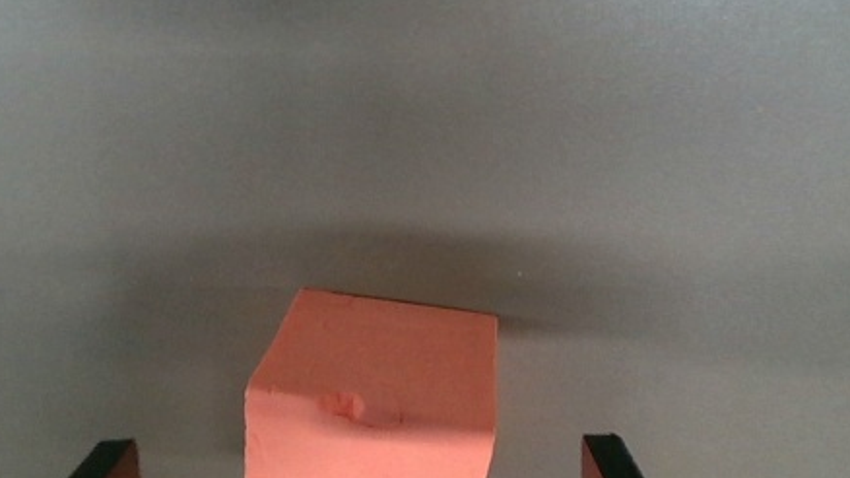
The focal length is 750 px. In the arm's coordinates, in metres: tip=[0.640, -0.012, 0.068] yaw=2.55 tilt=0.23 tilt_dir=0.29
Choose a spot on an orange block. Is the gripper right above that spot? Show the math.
Orange block: at (371, 407)
Spot straight below the gripper: (387, 372)
Gap right in the image ≈ -0.002 m
Gap up in the image ≈ -0.004 m
Image right, in the arm's axes = (cos(yaw), sin(yaw)) = (cos(2.55), sin(2.55)) = (-0.830, 0.558)
Image up, in the arm's axes = (-sin(yaw), cos(yaw)) = (-0.558, -0.830)
Move = gap right * image right + gap up * image up = -0.002 * (-0.830, 0.558) + (-0.004) * (-0.558, -0.830) = (0.004, 0.002) m
New position = tip + move = (0.640, -0.012) + (0.004, 0.002) = (0.644, -0.010) m
Length of the move = sqrt(0.004^2 + 0.002^2) = 0.004 m
Lined up (within 0.02 m)? 0.004 < 0.02, so yes
